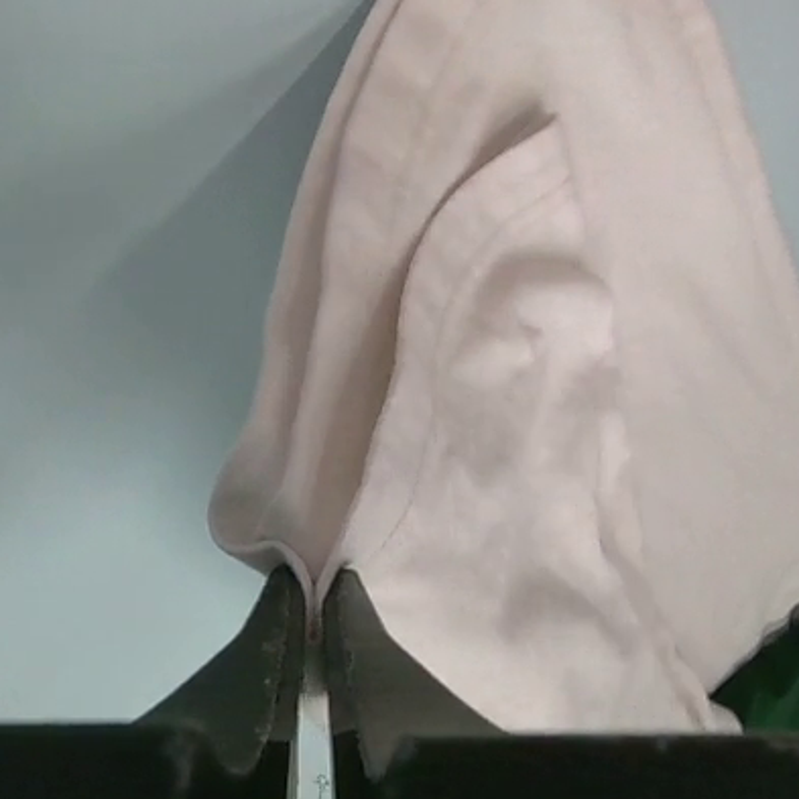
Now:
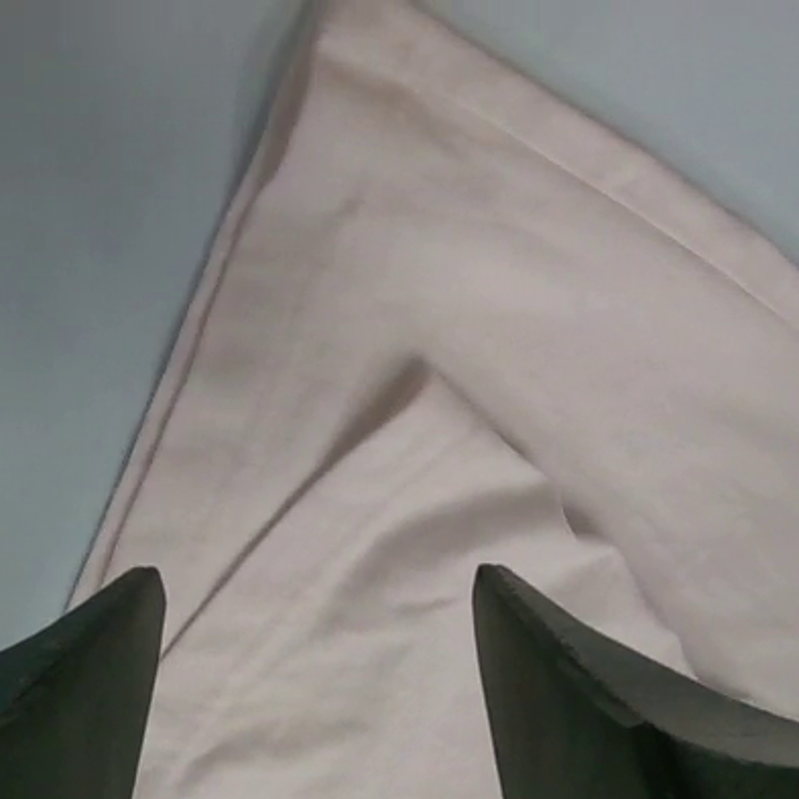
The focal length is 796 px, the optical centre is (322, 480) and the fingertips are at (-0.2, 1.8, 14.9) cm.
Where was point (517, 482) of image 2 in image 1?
[573, 241]
